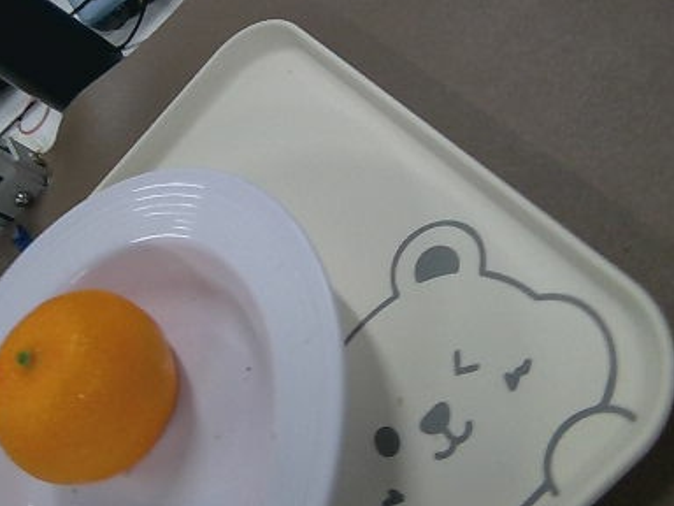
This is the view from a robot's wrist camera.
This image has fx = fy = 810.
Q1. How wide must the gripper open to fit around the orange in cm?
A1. 7.4

